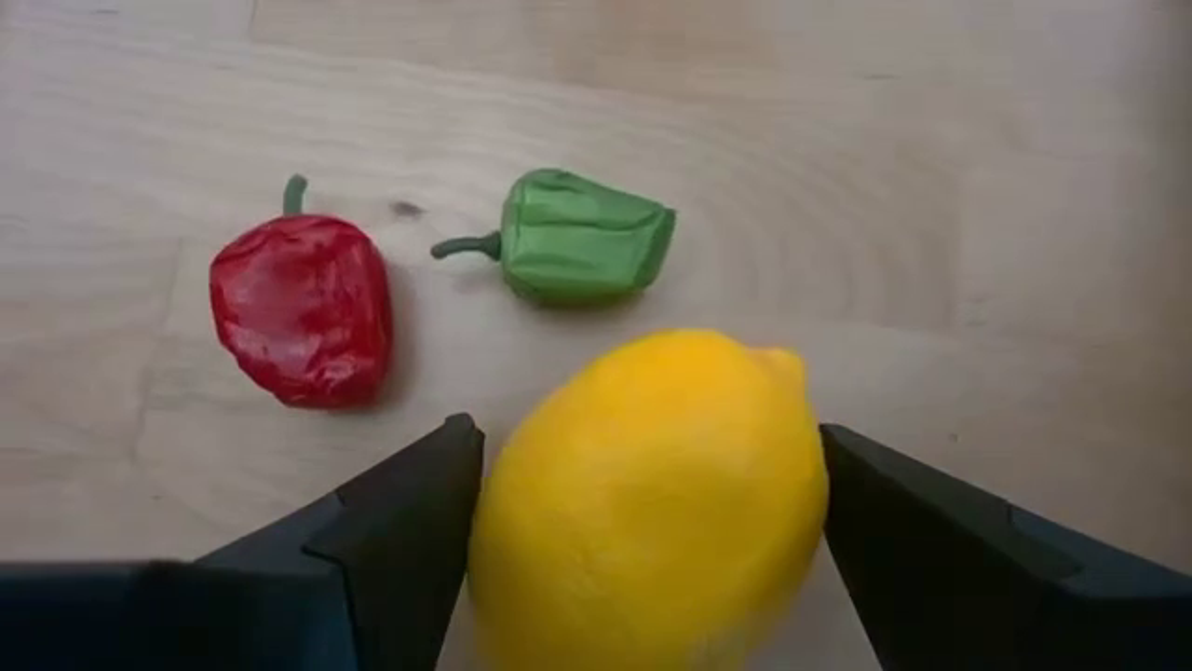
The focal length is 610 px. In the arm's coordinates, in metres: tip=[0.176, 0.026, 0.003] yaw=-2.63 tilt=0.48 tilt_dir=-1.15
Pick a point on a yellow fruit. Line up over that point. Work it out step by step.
Yellow fruit: pixel (652, 511)
Going straight down, the gripper lands at: (658, 442)
Gap right in the picture ≈ -0.005 m
Gap up in the picture ≈ -0.007 m
Picture right, in the arm's axes = (cos(yaw), sin(yaw)) = (cos(-2.63), sin(-2.63)) = (-0.872, -0.490)
Picture up, in the arm's axes = (-sin(yaw), cos(yaw)) = (0.490, -0.872)
Move = gap right × picture right + gap up × picture up = -0.005 × (-0.872, -0.490) + (-0.007) × (0.490, -0.872) = (0.001, 0.009) m
New position = tip + move = (0.176, 0.026) + (0.001, 0.009) = (0.177, 0.035) m
Length of the move = √(0.001² + 0.009²) = 0.009 m
Lined up before the move (within 0.02 m)? 0.009 < 0.02, so yes
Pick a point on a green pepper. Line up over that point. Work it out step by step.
Green pepper: pixel (578, 245)
Going straight down, the gripper lands at: (658, 442)
Gap right in the picture ≈ -0.014 m
Gap up in the picture ≈ 0.036 m
Picture right, in the arm's axes = (cos(yaw), sin(yaw)) = (cos(-2.63), sin(-2.63)) = (-0.872, -0.490)
Picture up, in the arm's axes = (-sin(yaw), cos(yaw)) = (0.490, -0.872)
Move = gap right × picture right + gap up × picture up = -0.014 × (-0.872, -0.490) + 0.036 × (0.490, -0.872) = (0.030, -0.025) m
New position = tip + move = (0.176, 0.026) + (0.030, -0.025) = (0.206, 0.001) m
Length of the move = √(0.030² + (-0.025)²) = 0.039 m
Lined up before the move (within 0.02 m)? 0.039 ≥ 0.02, so no
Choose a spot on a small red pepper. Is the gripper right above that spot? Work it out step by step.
Small red pepper: pixel (300, 287)
Going straight down, the gripper lands at: (658, 442)
Gap right in the picture ≈ -0.064 m
Gap up in the picture ≈ 0.027 m
Picture right, in the arm's axes = (cos(yaw), sin(yaw)) = (cos(-2.63), sin(-2.63)) = (-0.872, -0.490)
Picture up, in the arm's axes = (-sin(yaw), cos(yaw)) = (0.490, -0.872)
Move = gap right × picture right + gap up × picture up = -0.064 × (-0.872, -0.490) + 0.027 × (0.490, -0.872) = (0.069, 0.008) m
New position = tip + move = (0.176, 0.026) + (0.069, 0.008) = (0.245, 0.034) m
Length of the move = √(0.069² + 0.008²) = 0.069 m
Lined up (within 0.02 m)? 0.069 ≥ 0.02, so no
